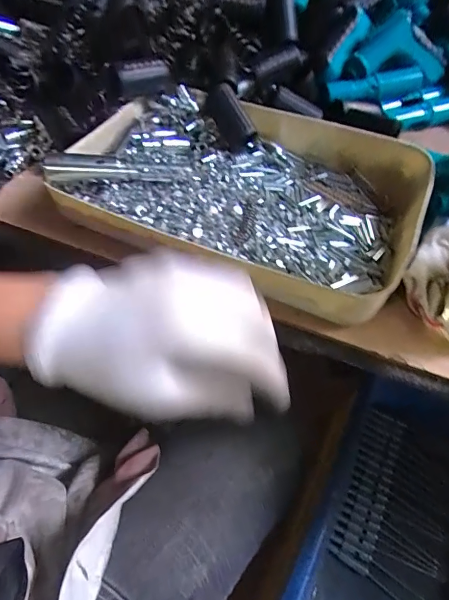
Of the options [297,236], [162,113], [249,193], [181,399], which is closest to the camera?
[181,399]

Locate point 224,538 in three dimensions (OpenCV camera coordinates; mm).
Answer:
(0, 231, 368)

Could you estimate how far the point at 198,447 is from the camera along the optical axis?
435 mm

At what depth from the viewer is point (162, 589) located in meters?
0.33

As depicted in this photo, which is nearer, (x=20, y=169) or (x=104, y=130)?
(x=104, y=130)

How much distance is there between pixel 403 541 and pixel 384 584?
0.181 ft

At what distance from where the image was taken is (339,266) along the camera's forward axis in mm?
320

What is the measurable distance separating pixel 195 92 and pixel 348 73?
0.19 m

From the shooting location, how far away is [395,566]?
1.516 ft

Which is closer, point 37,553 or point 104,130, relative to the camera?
point 37,553

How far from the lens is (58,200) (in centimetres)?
34.1

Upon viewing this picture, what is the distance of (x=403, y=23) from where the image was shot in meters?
0.45

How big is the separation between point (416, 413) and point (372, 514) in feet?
0.52

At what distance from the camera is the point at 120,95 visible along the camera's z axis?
408 mm

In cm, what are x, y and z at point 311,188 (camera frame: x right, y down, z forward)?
(9.3, -11.8, 40.3)

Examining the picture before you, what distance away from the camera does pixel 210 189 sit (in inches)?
14.85

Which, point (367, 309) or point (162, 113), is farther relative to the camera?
point (162, 113)

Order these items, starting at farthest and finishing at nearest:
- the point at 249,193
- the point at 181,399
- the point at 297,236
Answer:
the point at 249,193
the point at 297,236
the point at 181,399

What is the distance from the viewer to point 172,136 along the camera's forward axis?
430 mm

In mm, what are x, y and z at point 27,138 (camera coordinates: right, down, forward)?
(-228, -187, 440)

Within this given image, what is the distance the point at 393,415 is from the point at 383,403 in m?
0.02

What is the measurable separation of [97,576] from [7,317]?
0.26 meters

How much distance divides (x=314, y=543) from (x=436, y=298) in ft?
0.86
